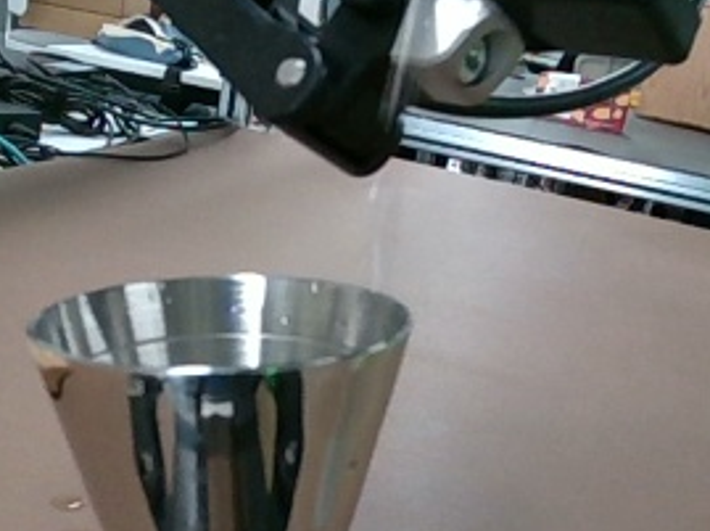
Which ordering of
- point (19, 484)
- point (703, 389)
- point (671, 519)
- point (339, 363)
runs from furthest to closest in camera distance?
point (703, 389) → point (671, 519) → point (19, 484) → point (339, 363)

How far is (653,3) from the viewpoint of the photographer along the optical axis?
22.6 cm

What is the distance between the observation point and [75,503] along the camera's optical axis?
421mm

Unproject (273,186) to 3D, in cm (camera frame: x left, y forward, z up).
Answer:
(9.2, 113.7, 8.7)

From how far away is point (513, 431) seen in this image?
22.94 inches

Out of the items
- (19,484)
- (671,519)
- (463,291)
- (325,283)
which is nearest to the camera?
(325,283)

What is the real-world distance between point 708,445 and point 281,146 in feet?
2.926

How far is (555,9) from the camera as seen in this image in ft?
0.781

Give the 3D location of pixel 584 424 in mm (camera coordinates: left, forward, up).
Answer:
(-137, 616, -95)

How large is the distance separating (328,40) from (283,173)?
38.89 inches

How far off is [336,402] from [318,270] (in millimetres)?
727

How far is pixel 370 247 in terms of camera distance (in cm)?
94.2

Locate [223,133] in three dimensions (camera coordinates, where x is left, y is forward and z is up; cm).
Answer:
(18.6, 143.2, 18.3)

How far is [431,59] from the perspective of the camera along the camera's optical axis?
0.242 m

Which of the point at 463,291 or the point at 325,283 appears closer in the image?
the point at 325,283

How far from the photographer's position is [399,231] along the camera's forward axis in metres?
1.037

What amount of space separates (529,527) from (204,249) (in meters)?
0.441

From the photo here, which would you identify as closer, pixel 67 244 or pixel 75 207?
pixel 67 244

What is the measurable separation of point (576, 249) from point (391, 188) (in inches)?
9.85

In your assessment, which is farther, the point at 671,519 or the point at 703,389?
the point at 703,389

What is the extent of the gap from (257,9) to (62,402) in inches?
6.86

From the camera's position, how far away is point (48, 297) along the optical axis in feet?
2.162

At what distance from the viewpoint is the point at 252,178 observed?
116.7cm
